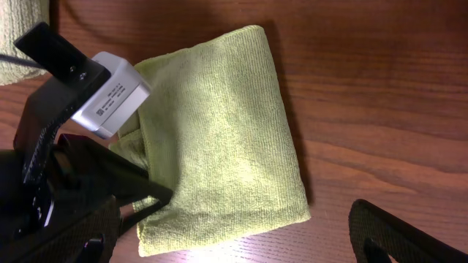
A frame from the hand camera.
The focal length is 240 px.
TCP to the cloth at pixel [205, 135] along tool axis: 11 centimetres.
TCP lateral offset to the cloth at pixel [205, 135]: Left: 2 centimetres.
